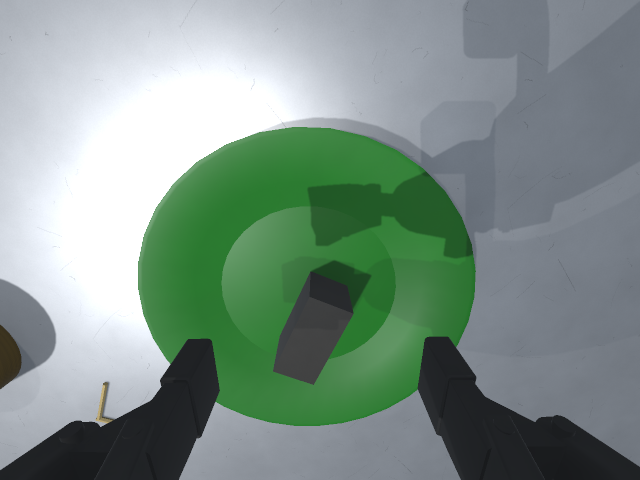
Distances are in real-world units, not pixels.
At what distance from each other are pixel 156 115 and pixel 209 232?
0.264ft

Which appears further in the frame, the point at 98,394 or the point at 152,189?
the point at 98,394

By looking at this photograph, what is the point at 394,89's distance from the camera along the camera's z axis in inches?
6.67

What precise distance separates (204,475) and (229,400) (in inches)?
5.46

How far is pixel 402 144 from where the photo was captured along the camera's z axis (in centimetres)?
18.0

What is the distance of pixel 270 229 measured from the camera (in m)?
0.19

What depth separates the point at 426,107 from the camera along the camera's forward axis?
0.567 feet

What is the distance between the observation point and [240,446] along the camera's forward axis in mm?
269

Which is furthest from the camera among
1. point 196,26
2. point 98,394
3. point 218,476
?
point 218,476

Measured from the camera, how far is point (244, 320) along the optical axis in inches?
8.56

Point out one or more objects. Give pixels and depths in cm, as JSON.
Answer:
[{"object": "hex key", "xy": [101, 406], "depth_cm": 24.5}, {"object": "block", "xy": [313, 328], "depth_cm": 17.6}, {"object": "plate", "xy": [288, 228], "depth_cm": 19.3}]

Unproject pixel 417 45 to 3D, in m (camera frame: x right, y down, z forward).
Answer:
(0.058, -0.116, 0.162)

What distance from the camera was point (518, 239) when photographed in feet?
0.67

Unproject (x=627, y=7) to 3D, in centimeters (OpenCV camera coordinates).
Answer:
(17.9, -13.5, 15.7)

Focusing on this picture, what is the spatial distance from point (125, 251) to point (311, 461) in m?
0.27

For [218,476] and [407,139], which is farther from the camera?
[218,476]

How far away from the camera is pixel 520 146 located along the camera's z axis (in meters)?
0.18

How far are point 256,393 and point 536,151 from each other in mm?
277
